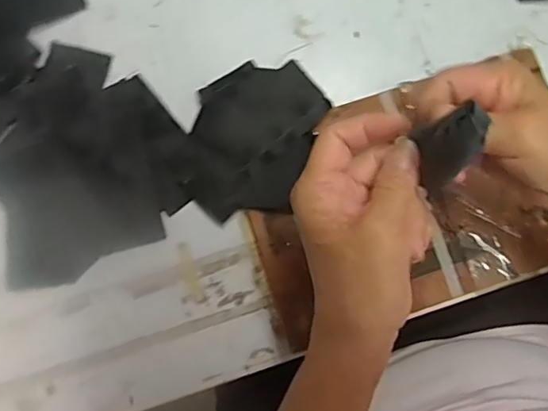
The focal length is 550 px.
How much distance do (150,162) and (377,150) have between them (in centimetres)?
23.2

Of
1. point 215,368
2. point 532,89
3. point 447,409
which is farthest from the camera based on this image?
point 215,368

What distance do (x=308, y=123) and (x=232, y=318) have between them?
0.546ft

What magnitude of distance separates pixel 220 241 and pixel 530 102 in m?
0.265

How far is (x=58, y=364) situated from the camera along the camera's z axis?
453 millimetres

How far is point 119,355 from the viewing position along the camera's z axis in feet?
1.480

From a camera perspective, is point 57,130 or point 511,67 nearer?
point 511,67

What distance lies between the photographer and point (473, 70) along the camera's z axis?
0.287 metres

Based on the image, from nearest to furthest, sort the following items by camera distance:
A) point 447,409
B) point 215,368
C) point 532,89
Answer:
point 532,89 < point 447,409 < point 215,368

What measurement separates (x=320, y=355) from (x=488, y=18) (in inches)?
13.92

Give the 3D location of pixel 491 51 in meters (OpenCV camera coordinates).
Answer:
(0.195, -0.137, 0.474)

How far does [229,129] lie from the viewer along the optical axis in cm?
44.9

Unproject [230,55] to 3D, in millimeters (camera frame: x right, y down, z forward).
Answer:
(-37, -129, 474)

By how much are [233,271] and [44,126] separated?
0.643 ft

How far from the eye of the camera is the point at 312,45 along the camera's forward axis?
47.5 centimetres

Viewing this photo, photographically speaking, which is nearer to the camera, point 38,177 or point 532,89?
point 532,89

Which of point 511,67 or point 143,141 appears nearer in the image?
point 511,67

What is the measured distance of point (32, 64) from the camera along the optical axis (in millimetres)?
478

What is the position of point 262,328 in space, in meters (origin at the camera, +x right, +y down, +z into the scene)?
(-0.007, 0.096, 0.447)

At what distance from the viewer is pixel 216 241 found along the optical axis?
18.06 inches

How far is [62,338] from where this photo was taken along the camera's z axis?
0.455 m

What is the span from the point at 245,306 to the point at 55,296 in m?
0.152

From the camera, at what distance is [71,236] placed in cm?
46.1
